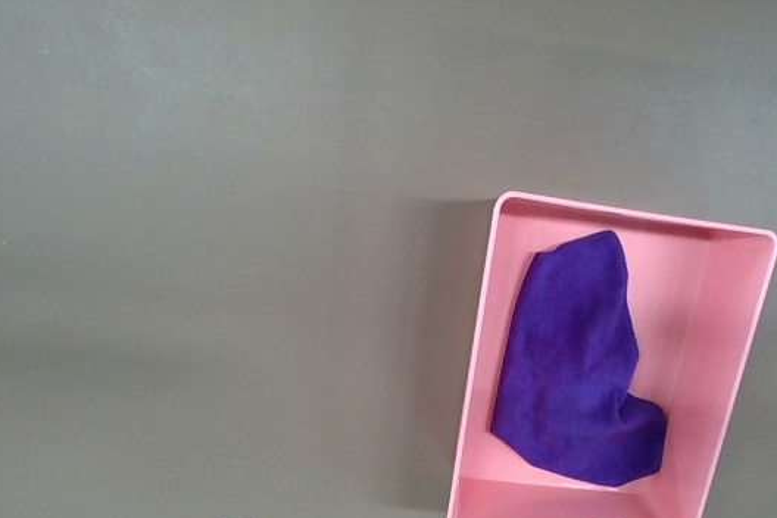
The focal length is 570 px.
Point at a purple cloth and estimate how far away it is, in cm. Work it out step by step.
Location: (568, 414)
Opposite edges: (535, 256), (593, 483)
Size in the image = √((593 − 535)² + (483 − 256)²) = 234 px
Physical size ≈ 25.4 cm
Depth = focal length × physical size ÷ size in the image = 570 × 25.4 ÷ 234 = 61.9 cm
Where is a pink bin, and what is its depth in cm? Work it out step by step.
Location: (699, 274)
Opposite edges: (471, 363), (733, 403)
Size in the image = √((733 − 471)² + (403 − 363)²) = 265 px
Physical size ≈ 25.0 cm
Depth = focal length × physical size ÷ size in the image = 570 × 25.0 ÷ 265 = 53.8 cm
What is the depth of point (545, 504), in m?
0.599
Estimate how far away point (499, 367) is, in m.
0.590
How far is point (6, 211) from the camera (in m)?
0.524
